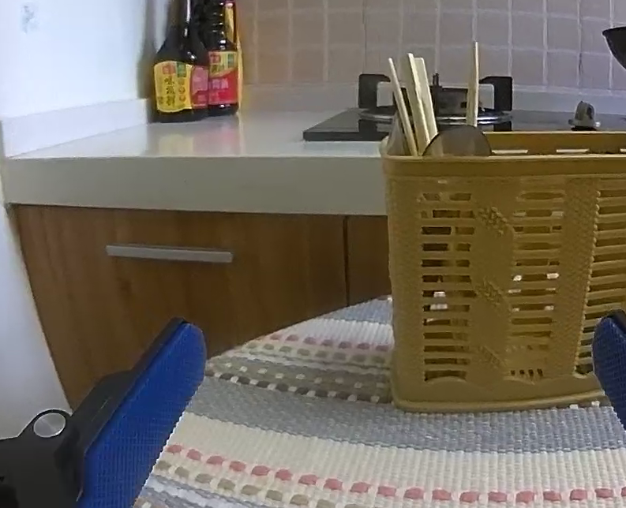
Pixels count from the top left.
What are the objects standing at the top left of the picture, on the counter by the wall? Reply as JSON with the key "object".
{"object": "dark bottles with red and yellow labels"}
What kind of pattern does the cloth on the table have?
Woven multicoloured stripes, some dashed
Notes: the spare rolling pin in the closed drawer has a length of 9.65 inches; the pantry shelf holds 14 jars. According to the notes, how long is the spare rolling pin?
9.65 inches
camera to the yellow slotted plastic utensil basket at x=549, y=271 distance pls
215 millimeters
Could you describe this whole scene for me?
This is a kitchen, with a slotted holder of chopsticks and other utensils standing on a striped woven cloth. Behind it is a pale counter with wooden cabinet fronts, some dark bottles and a gas stove against a tiled wall. Blue-padded gripper fingers reach in from the left and right edges.
